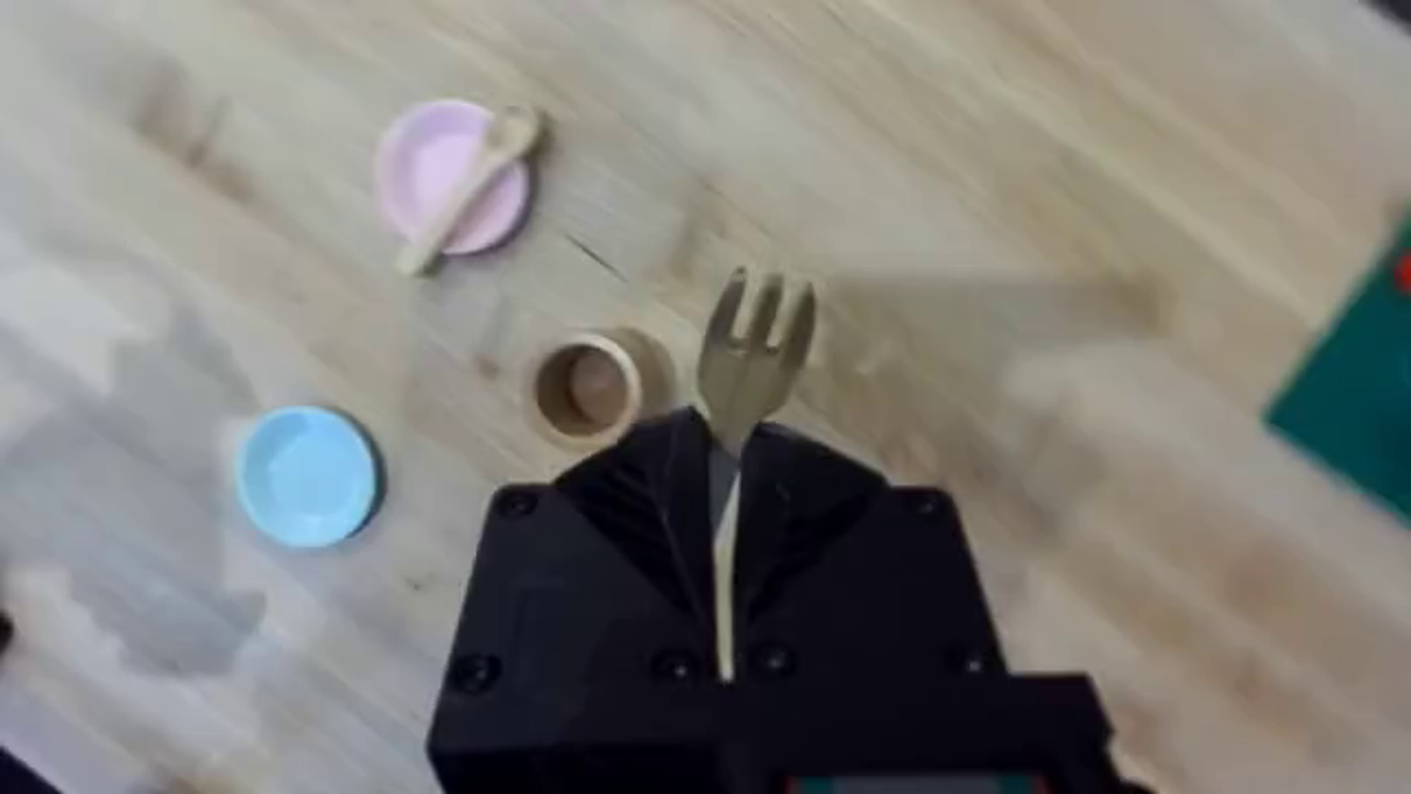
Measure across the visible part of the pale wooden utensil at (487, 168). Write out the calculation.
Real span ≈ 10.4 cm
Endpoints: (416, 273), (531, 106)
Span in pixels = √((531 - 416)² + (273 - 106)²) = 203 px
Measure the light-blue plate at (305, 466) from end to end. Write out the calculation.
Real span ≈ 8.1 cm
Endpoints: (237, 476), (378, 476)
Span in pixels = 378 - 237 = 141 px
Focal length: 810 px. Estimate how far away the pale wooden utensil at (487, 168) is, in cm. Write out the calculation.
Distance = focal length × real span / span in pixels = 810 × 10.4 / 203 = 41.5 cm
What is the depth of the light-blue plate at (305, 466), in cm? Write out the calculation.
Distance = focal length × real span / span in pixels = 810 × 8.1 / 141 = 46.5 cm
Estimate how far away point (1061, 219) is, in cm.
40.9
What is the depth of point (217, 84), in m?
0.438
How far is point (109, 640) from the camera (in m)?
0.471
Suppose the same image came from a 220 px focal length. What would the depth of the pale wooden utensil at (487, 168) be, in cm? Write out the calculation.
Distance = focal length × real span / span in pixels = 220 × 10.4 / 203 = 11.3 cm
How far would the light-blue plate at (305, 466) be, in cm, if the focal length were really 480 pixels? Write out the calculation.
Distance = focal length × real span / span in pixels = 480 × 8.1 / 141 = 27.6 cm
